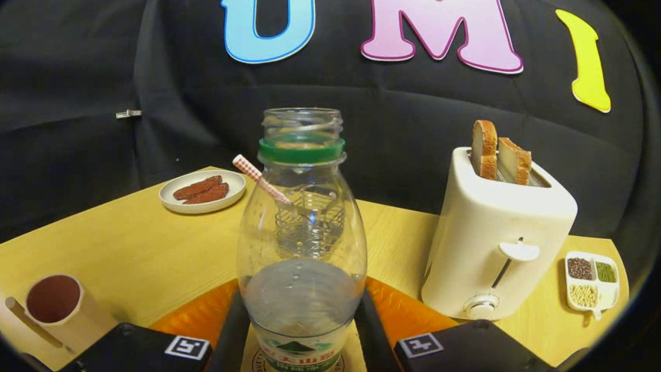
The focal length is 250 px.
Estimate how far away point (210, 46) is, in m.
0.66
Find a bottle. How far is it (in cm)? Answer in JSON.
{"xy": [302, 237], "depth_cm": 9.0}
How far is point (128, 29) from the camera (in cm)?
72.0
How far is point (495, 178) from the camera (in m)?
0.19
